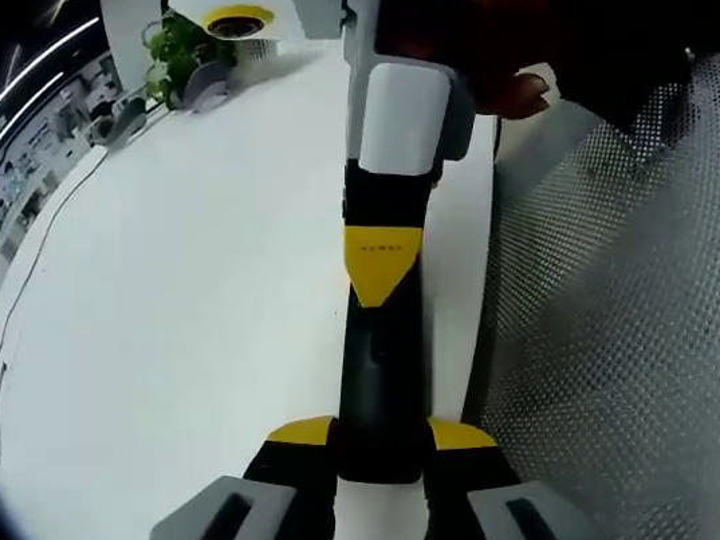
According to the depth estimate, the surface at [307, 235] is 19.1 cm from the camera.
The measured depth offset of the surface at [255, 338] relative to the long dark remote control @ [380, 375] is 3.2 cm.
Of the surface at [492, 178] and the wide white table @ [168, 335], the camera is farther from the surface at [492, 178].
